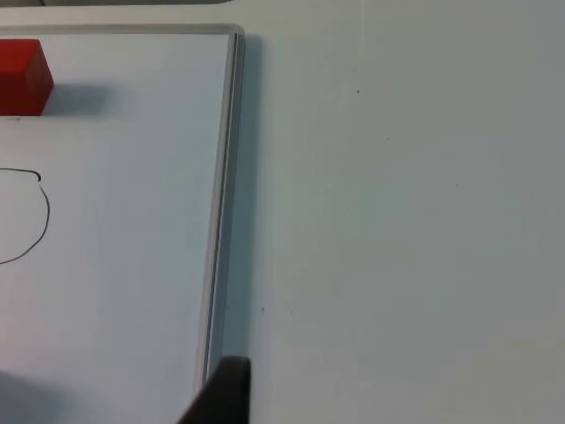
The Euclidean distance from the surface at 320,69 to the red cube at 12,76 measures 0.283 m.
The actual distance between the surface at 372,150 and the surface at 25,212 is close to 0.292 m.
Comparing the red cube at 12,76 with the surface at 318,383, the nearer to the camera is the surface at 318,383.
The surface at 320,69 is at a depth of 0.628 m.
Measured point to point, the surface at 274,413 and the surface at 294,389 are 0.020 m apart.
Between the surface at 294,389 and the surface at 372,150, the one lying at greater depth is the surface at 372,150.
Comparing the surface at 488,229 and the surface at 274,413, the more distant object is the surface at 488,229.
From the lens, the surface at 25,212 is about 0.499 m away.
